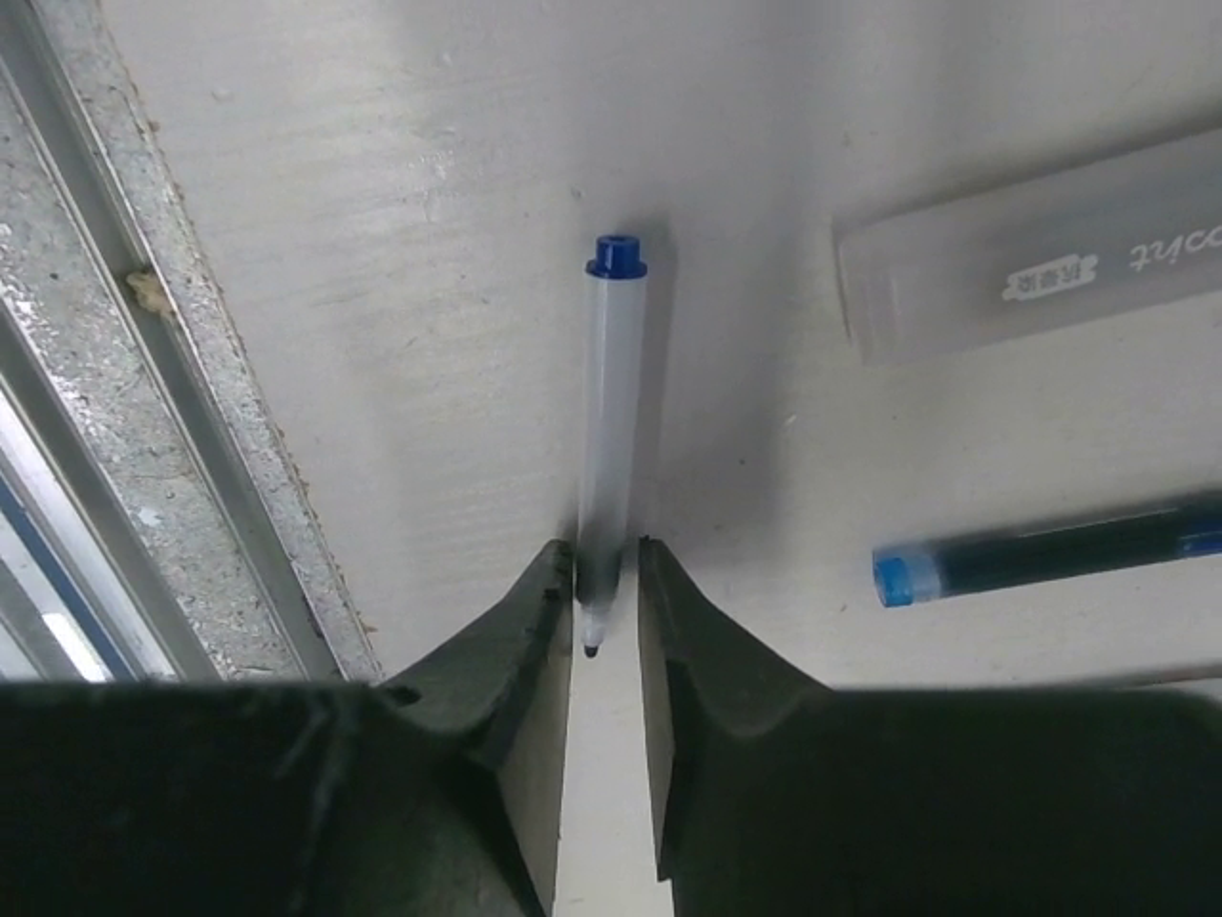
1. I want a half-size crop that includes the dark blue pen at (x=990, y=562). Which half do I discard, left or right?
left
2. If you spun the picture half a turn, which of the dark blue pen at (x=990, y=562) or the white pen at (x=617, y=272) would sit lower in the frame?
the white pen
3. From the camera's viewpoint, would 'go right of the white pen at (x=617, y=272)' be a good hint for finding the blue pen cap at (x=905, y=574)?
yes
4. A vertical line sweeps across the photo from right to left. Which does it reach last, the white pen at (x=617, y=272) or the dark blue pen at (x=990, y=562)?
the white pen
